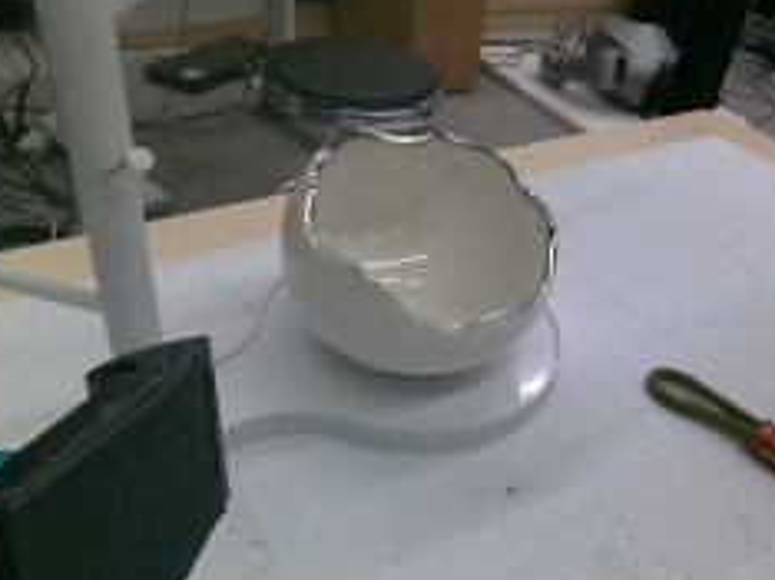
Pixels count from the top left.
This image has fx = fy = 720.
- the bowl at column 418, row 227 width estimate: 13.2 centimetres.
